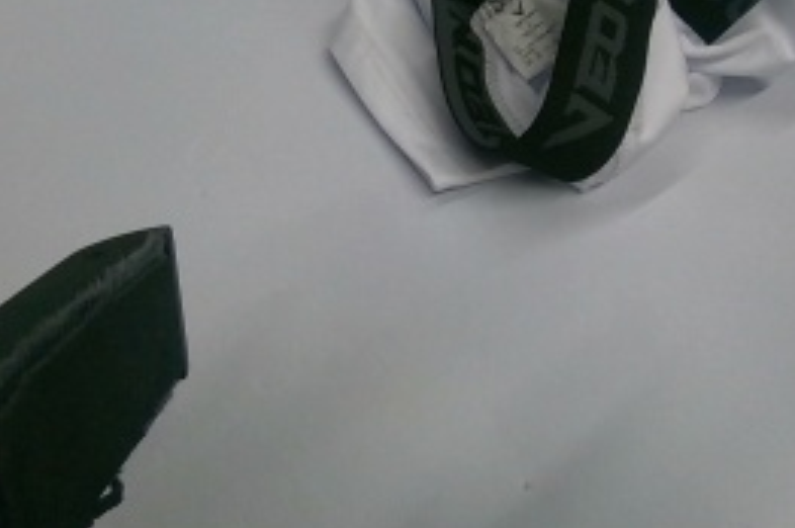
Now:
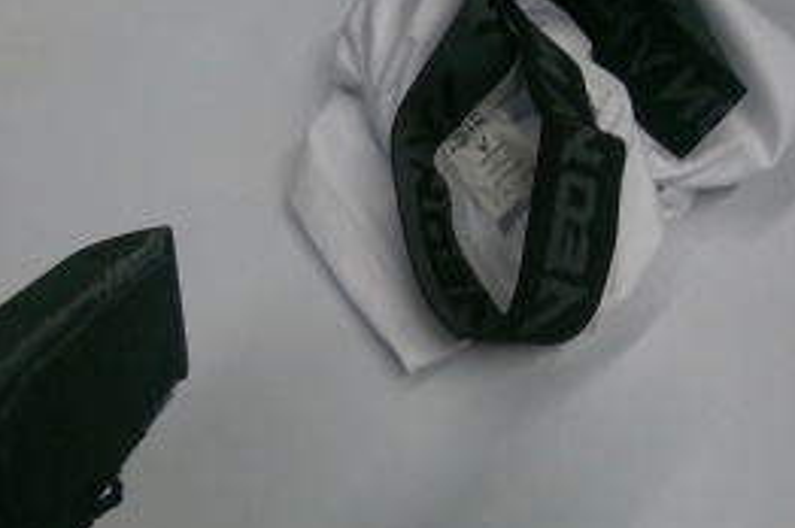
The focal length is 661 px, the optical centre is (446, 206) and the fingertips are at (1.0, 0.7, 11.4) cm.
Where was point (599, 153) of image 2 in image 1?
out of view
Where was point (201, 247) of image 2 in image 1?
[245, 99]
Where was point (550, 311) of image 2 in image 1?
[577, 128]
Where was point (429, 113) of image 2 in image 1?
out of view
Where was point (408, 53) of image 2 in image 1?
out of view
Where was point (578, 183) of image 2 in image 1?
[610, 16]
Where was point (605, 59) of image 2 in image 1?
out of view
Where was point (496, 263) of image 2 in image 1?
[524, 114]
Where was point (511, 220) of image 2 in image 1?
[542, 79]
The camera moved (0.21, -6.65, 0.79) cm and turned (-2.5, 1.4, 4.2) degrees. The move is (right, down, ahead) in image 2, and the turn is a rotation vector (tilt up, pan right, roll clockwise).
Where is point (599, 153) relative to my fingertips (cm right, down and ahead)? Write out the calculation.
Match in image 1: out of view, so can't triangulate
Depth by eye: about 20.5 cm
Right of the camera = (x - centre x) * depth / focal length = (599 - 446) * 20.5 / 661 = 4.7 cm
Down from the camera = (y - centre y) * depth / focal length = (153 - 206) * 20.5 / 661 = -1.6 cm
Offset = (right, down, depth) - fingertips = (4.7, -1.6, 20.5) - (1.0, 0.7, 11.4) = (3.7, -2.3, 9.1) cm
Is that point where the fingertips would close? no
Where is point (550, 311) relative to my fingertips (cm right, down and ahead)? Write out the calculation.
Match in image 1: (577, 128)
Lens distortion: small
Without the rotation = (577, 128) rotated by (2.5, -1.4, -4.2) degrees = (554, 90)
Parallax in y = 90 - 311 = -221 px
Pixels from centre = 90 - 206 = -116 px
Depth = (focal length * move down - pixels from centre * move ahead) / parallax = (661 * (-6.65) - (-116) * 0.79) / (-221) = (-4395.65 - (-91.64)) / (-221) = -4304.01 / (-221) = 19.5 cm
Right of the camera = (x - centre x) * depth / focal length = (550 - 446) * 19.5 / 661 = 3.1 cm
Down from the camera = (y - centre y) * depth / focal length = (311 - 206) * 19.5 / 661 = 3.1 cm
Offset = (right, down, depth) - fingertips = (3.1, 3.1, 19.5) - (1.0, 0.7, 11.4) = (2.1, 2.4, 8.1) cm
Is that point where the fingertips would close? no
